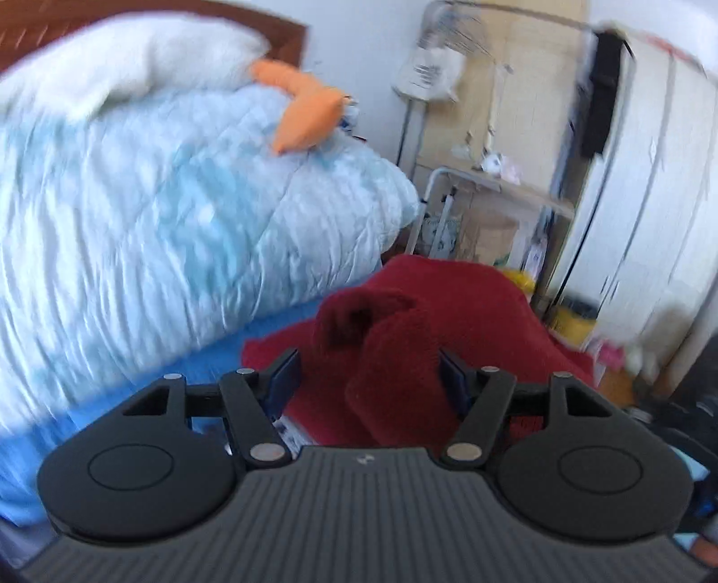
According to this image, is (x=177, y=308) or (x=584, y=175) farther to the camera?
(x=584, y=175)

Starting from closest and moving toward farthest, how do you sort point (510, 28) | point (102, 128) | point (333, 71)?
point (102, 128) < point (333, 71) < point (510, 28)

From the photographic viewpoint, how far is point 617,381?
4.196 ft

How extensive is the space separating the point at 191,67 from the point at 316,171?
11.99 inches

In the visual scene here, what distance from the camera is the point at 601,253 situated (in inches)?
56.56

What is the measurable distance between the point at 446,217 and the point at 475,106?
0.729 metres

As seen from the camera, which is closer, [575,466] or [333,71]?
[575,466]

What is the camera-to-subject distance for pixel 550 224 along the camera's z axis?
1.626m

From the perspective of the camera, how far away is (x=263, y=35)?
0.752m

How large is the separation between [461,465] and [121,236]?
0.256 m

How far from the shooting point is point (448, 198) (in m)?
1.461

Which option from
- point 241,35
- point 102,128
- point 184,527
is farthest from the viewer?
point 241,35

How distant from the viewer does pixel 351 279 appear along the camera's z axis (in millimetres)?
367

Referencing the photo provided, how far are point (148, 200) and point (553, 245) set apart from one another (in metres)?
1.816

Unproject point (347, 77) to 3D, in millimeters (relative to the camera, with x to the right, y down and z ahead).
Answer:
(-73, -809, 1158)

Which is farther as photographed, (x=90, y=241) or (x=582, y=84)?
(x=582, y=84)

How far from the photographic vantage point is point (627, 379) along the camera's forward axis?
4.272 ft

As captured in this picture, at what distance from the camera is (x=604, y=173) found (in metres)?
1.302

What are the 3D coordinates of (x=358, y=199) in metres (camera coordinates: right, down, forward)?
(-0.008, -0.090, 0.363)

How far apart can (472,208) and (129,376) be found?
5.045 feet

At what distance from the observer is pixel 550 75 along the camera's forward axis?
132.8 cm

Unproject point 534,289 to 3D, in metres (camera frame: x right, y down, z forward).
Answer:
(0.919, 0.046, 1.672)

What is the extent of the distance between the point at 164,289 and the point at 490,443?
0.775ft
